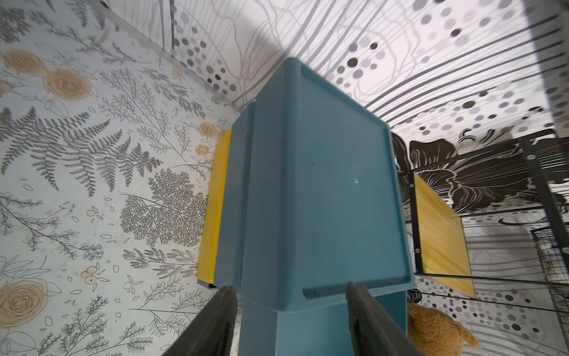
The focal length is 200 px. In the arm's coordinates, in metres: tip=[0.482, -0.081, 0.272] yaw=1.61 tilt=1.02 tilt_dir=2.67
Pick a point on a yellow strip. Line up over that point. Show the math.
Yellow strip: at (206, 267)
Spot straight below the gripper: (176, 272)
Offset right in the image ≈ 0.023 m
Offset up in the image ≈ 0.006 m
Image right, in the arm's axes = (cos(yaw), sin(yaw)) = (cos(1.61), sin(1.61)) = (-0.039, 0.999)
Image up, in the arm's axes = (-sin(yaw), cos(yaw)) = (-0.999, -0.039)
Move = offset right × image right + offset up × image up = 0.023 × (-0.039, 0.999) + 0.006 × (-0.999, -0.039) = (-0.007, 0.023) m
New position = tip + move = (0.482, -0.081) + (-0.007, 0.023) = (0.475, -0.058) m
Length of the move = √((-0.007)² + 0.023²) = 0.024 m
Lined up already (within 0.02 m)? 0.024 ≥ 0.02, so no
